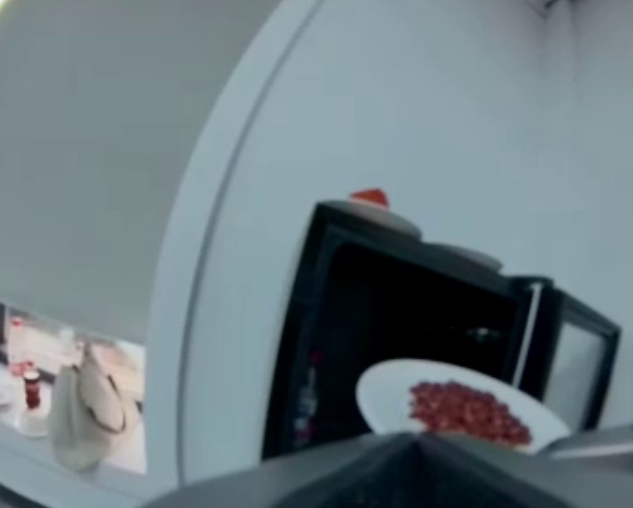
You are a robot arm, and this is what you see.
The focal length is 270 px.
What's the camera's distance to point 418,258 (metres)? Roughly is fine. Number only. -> 0.33
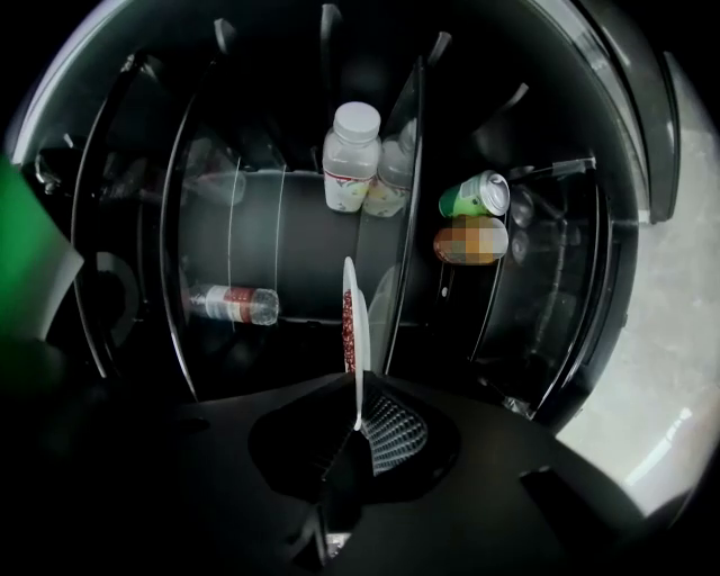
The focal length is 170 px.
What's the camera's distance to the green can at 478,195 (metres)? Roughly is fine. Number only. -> 0.18
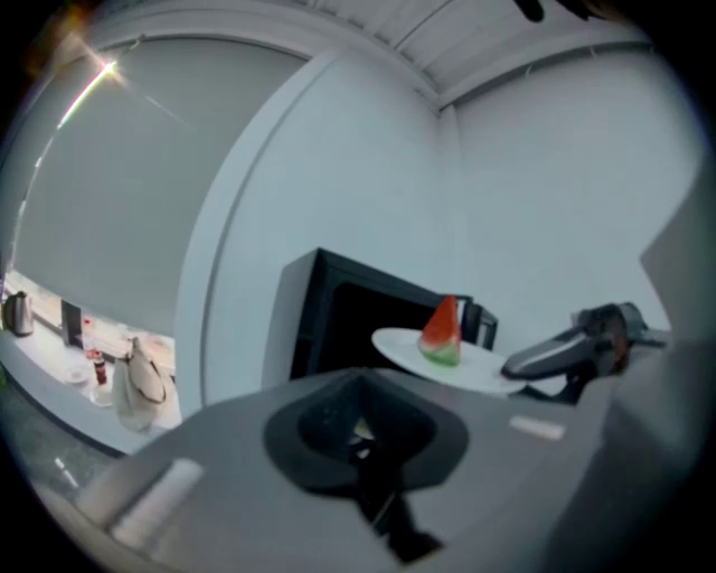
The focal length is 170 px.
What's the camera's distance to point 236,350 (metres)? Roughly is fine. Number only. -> 0.44
